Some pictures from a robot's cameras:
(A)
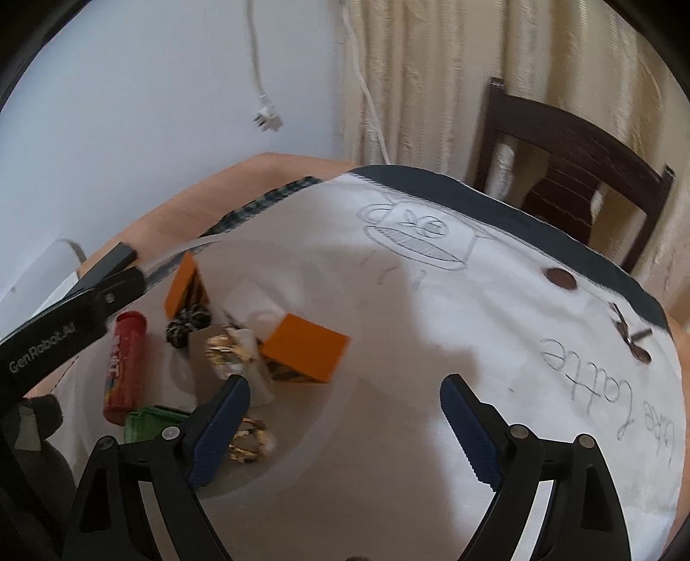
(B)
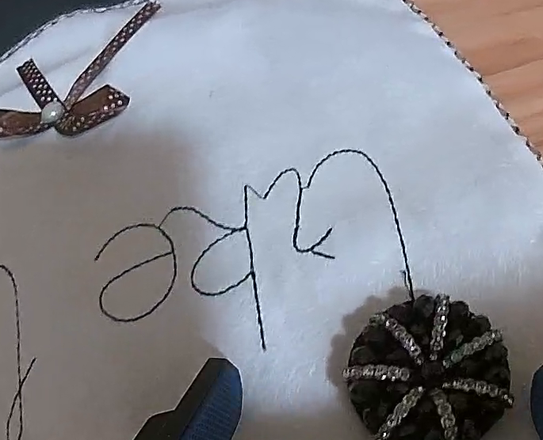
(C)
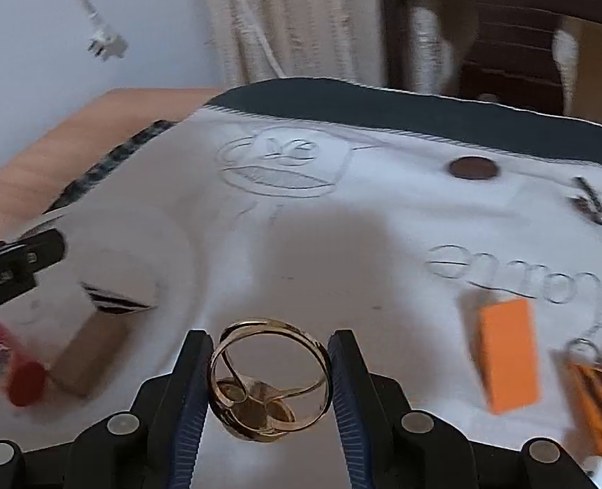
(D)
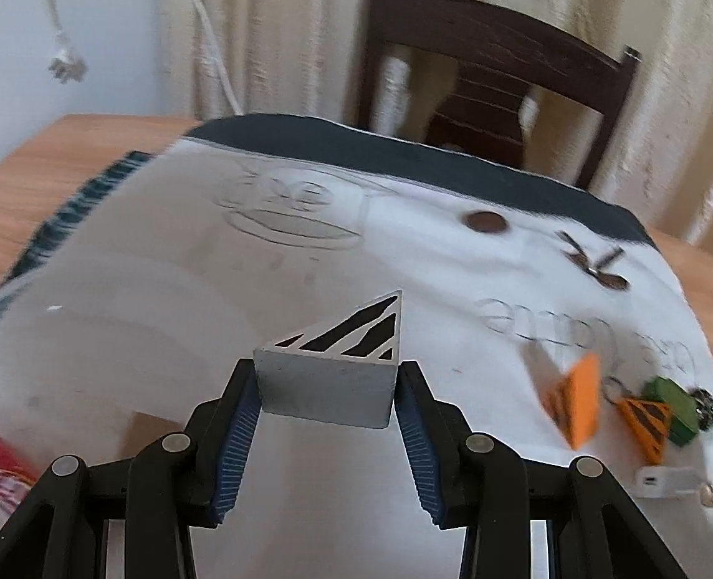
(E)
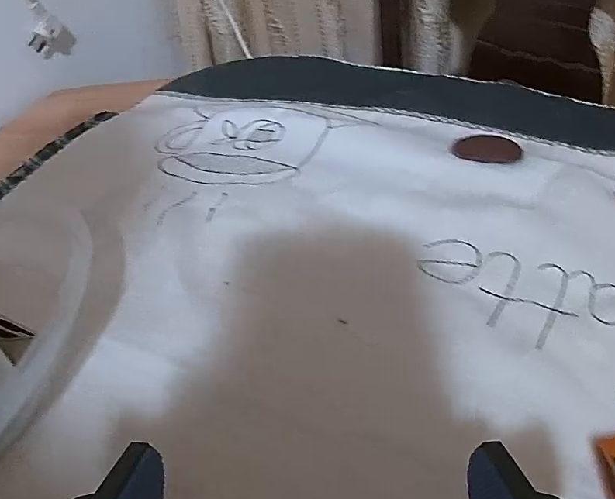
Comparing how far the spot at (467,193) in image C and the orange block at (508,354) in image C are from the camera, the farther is the spot at (467,193) in image C.
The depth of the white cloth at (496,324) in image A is 7.8in.
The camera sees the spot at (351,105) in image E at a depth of 14.6in.
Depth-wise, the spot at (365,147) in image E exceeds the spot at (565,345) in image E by 5.5in.
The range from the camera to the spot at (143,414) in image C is 3.2in.
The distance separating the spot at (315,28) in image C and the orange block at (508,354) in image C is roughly 24.7in.
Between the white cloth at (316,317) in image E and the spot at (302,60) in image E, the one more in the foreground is the white cloth at (316,317) in image E.
